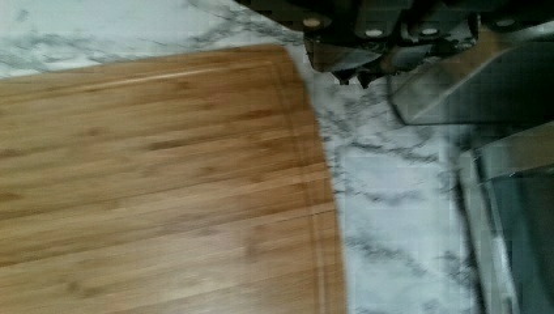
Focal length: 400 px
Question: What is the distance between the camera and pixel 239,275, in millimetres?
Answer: Around 336 mm

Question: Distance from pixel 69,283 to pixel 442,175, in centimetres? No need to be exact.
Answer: Around 34 cm

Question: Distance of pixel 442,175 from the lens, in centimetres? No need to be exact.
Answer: Around 40 cm

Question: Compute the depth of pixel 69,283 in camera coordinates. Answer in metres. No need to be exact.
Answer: Around 0.32 m

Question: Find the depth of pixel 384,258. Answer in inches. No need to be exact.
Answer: Around 15 in

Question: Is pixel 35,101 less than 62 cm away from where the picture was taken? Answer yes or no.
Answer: Yes

